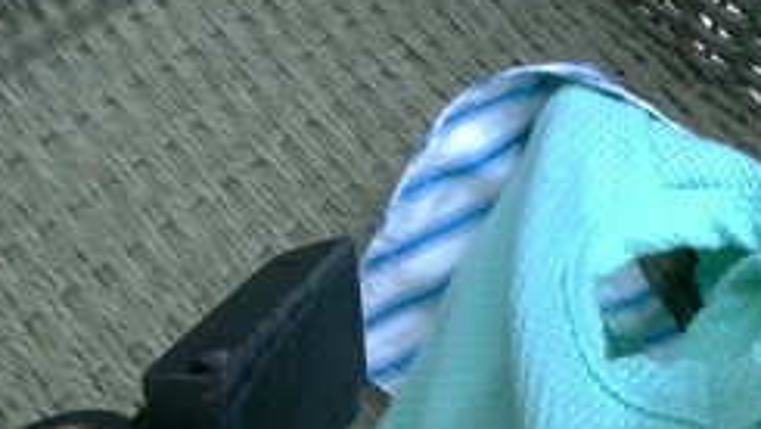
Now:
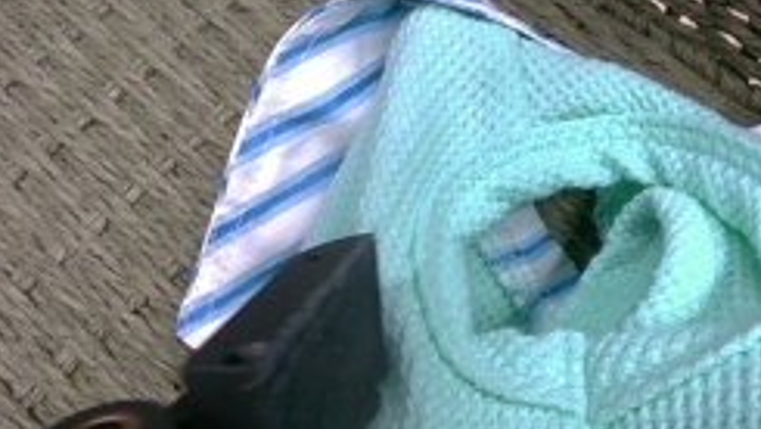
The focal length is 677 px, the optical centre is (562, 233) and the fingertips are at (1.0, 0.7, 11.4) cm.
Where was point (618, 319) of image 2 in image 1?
[732, 357]
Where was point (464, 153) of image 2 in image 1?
[601, 207]
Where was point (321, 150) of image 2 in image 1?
[466, 199]
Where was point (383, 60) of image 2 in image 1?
[529, 126]
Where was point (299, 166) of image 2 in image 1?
[446, 211]
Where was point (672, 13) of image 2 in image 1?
out of view
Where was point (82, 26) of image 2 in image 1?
[257, 80]
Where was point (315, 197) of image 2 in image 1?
[457, 239]
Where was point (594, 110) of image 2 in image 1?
[709, 183]
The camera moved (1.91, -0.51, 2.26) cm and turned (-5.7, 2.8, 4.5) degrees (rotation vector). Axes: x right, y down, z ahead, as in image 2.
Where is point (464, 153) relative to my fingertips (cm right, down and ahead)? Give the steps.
In image 1: (601, 207)
Lens distortion: small
Without the rotation = (601, 207) rotated by (5.7, -2.8, -4.5) degrees = (563, 138)
Shift in x = 563 − 464 = 99 px
Pixels from centre = 563 − 562 = 1 px
Depth = (focal length × move right − pixels from centre × move ahead) ÷ shift = (677 × 1.91 − 1 × 2.26) ÷ 99 = (1293.07 − 2.26) ÷ 99 = 1290.81 ÷ 99 = 13.0 cm
Right of the camera = (x − centre x) × depth ÷ focal length = (464 − 562) × 13.0 ÷ 677 = -1.9 cm
Down from the camera = (y − centre y) × depth ÷ focal length = (153 − 233) × 13.0 ÷ 677 = -1.5 cm
Offset = (right, down, depth) − fingertips = (-1.9, -1.5, 13.0) − (1.0, 0.7, 11.4) = (-2.9, -2.2, 1.6) cm
Would closing now pinch that exact spot? no
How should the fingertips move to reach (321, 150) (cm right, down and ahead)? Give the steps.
In image 1: (466, 199)
Lens distortion: small
Without the rotation = (466, 199) rotated by (5.7, -2.8, -4.5) degrees = (426, 140)
Shift in x = 426 − 321 = 105 px
Pixels from centre = 426 − 562 = -136 px
Depth = (focal length × move right − pixels from centre × move ahead) ÷ shift = (677 × 1.91 − (-136) × 2.26) ÷ 105 = (1293.07 − (-307.36)) ÷ 105 = 1600.43 ÷ 105 = 15.2 cm
Right of the camera = (x − centre x) × depth ÷ focal length = (321 − 562) × 15.2 ÷ 677 = -5.4 cm
Down from the camera = (y − centre y) × depth ÷ focal length = (150 − 233) × 15.2 ÷ 677 = -1.9 cm
Offset = (right, down, depth) − fingertips = (-5.4, -1.9, 15.2) − (1.0, 0.7, 11.4) = (-6.4, -2.6, 3.8) cm
Would closing now pinch that exact spot? no
